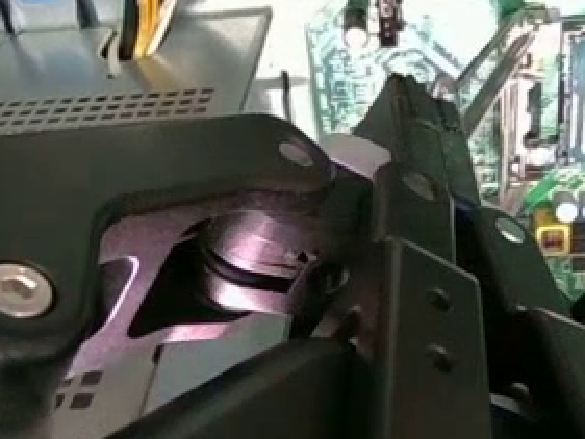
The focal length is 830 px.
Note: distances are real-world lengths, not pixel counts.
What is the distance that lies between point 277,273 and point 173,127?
2.5cm

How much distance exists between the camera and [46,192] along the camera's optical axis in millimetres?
85

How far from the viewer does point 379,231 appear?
10.6cm

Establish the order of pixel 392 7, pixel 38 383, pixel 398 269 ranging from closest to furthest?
pixel 38 383 < pixel 398 269 < pixel 392 7

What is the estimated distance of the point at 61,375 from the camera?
0.246 feet

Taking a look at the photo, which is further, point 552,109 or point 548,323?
point 552,109

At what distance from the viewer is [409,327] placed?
0.085 meters

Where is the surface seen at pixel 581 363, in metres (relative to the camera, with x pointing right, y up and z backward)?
(0.033, -0.017, -0.093)

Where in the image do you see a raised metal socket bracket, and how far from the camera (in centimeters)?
(492, 73), 20.2 centimeters

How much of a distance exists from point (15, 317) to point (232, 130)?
4.8 centimetres

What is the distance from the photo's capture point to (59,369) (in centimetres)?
7.3

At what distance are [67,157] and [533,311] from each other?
5.9 cm

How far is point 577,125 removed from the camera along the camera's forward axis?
8.39 inches

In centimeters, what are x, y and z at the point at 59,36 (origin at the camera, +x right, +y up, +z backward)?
(-6.3, 5.0, -22.6)

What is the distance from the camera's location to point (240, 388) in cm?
7.9

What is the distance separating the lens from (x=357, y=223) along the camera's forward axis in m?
0.116

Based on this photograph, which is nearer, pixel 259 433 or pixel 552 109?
pixel 259 433

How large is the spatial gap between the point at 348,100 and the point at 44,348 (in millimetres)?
163
